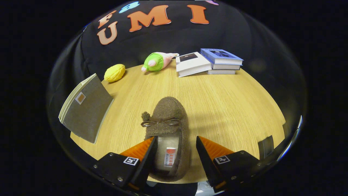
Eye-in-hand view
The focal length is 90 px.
<question>How far is the brown fuzzy shoe seen at [168, 114] from me, looking through this camera?
A: 0.05 meters
B: 0.17 meters
C: 0.09 meters</question>
<answer>B: 0.17 meters</answer>
<question>How far back from the lens is the wooden table seen at [231, 103]?
A: 0.17 meters
B: 0.26 meters
C: 0.11 meters
D: 0.07 meters</question>
<answer>B: 0.26 meters</answer>
<question>Pixel [112, 56] — depth?
A: 0.27 meters
B: 0.06 meters
C: 0.13 meters
D: 0.59 meters</question>
<answer>D: 0.59 meters</answer>
<question>Roughly how much farther back than pixel [213, 99] is the white book seen at [191, 64]?
A: 0.11 meters
B: 0.15 meters
C: 0.21 meters</question>
<answer>A: 0.11 meters</answer>
